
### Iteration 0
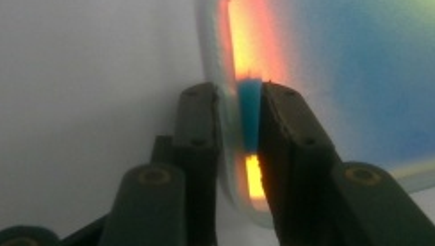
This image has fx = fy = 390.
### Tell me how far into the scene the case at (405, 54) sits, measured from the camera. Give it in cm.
10.7 cm.

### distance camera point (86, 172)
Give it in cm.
11.1 cm.


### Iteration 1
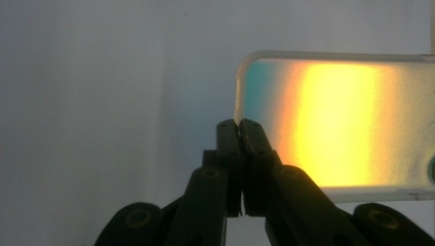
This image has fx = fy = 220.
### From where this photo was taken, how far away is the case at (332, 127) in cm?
9.9 cm.


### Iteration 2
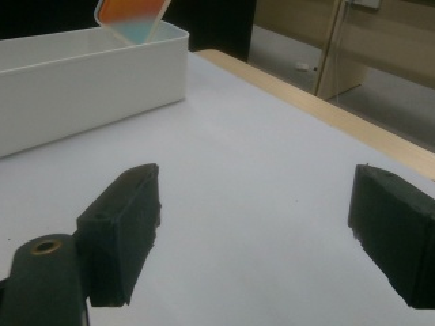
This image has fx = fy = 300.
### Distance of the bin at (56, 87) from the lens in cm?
32.5 cm.

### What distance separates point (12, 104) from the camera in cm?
30.8 cm.

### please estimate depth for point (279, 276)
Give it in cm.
23.4 cm.


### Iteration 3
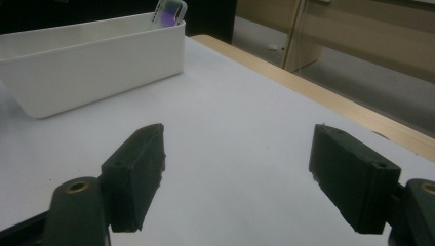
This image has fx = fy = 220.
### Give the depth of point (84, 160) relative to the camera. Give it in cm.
26.8 cm.

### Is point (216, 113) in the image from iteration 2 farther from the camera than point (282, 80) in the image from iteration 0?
Yes.

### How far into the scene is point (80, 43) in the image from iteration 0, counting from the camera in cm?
10.1 cm.

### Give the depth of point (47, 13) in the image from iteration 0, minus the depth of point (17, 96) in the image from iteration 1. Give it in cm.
-2.7 cm.

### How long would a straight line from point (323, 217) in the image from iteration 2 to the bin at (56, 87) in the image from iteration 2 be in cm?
31.0 cm.

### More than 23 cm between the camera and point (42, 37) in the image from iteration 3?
Yes.

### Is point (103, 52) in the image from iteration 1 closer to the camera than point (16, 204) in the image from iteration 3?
Yes.

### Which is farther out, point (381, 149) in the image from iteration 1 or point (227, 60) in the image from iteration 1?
Point (227, 60) in the image from iteration 1.

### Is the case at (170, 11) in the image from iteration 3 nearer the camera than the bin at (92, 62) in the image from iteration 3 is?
No.

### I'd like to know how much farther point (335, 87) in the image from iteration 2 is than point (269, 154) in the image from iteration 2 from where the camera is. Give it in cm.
162.0 cm.

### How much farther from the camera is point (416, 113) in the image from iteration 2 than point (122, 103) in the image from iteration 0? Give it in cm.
177.9 cm.

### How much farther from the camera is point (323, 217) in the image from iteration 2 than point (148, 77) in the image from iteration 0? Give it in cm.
17.2 cm.

